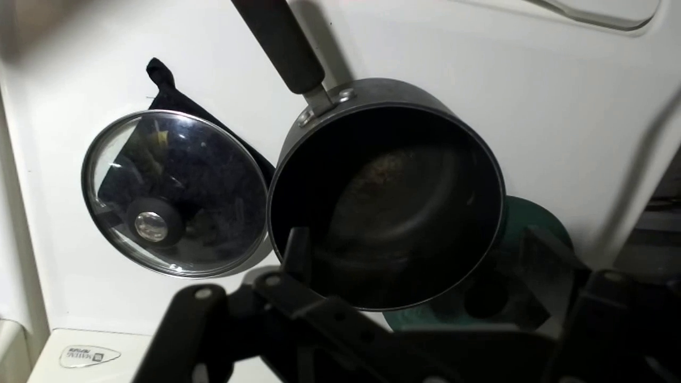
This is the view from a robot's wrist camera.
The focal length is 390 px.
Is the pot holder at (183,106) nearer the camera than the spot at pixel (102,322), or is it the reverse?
pot holder at (183,106)
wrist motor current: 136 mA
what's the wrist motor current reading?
136 mA
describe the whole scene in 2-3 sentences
A dark long-handled saucepan sits on a white surface, with a clear lid to its left lying over a black fabric item with a loop. A round green object is partly hidden at the pan's lower right. Black gripper parts cover much of the bottom of the view, and the lighting is dim and uneven.
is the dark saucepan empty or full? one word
Empty
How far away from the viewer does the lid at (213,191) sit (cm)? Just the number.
40.2
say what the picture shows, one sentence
A dark saucepan and a clear lid on a white surface, with black gripper parts in the foreground.
